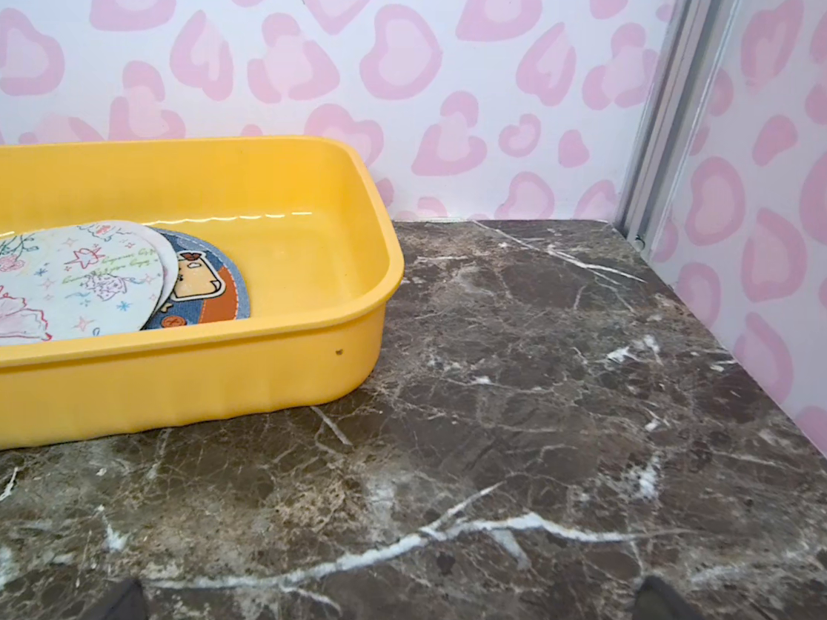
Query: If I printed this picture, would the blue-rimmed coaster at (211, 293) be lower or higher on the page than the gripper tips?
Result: Higher.
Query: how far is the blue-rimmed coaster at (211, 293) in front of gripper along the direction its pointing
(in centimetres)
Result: 23 cm.
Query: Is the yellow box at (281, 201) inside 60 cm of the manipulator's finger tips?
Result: Yes.
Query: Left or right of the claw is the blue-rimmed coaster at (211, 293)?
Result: Left.
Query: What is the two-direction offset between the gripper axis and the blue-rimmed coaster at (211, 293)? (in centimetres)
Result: Left: 12 cm, down: 7 cm.
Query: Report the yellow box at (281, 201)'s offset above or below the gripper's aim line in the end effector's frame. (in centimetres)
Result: Down: 5 cm.
